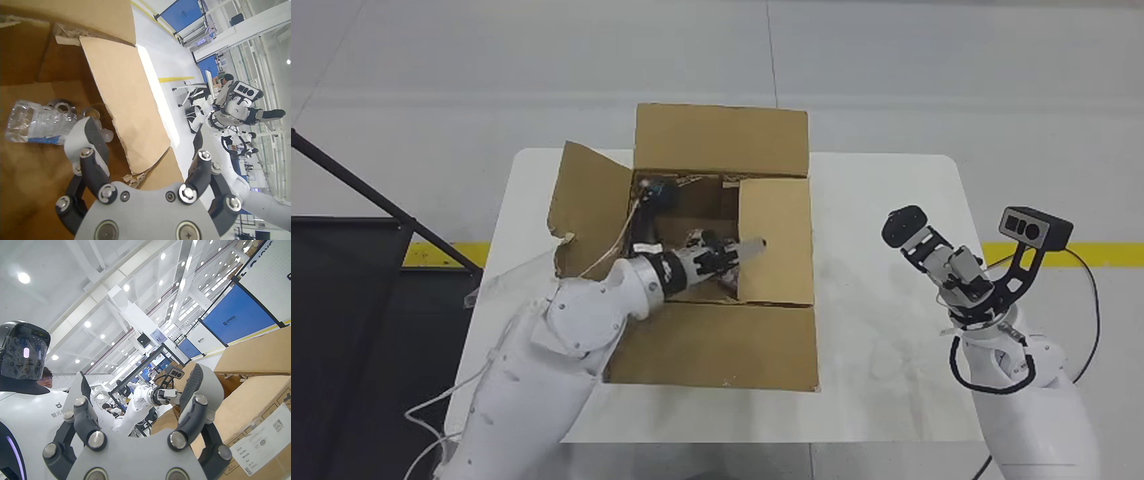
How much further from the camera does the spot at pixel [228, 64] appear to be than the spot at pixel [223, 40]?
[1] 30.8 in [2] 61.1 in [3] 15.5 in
1
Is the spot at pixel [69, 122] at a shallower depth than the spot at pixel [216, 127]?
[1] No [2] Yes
2
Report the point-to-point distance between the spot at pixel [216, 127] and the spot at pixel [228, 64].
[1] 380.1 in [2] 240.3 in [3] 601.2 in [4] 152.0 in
2
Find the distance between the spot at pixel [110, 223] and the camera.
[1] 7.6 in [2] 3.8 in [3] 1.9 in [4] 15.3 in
3
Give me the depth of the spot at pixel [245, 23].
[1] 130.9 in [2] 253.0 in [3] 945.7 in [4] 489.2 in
1
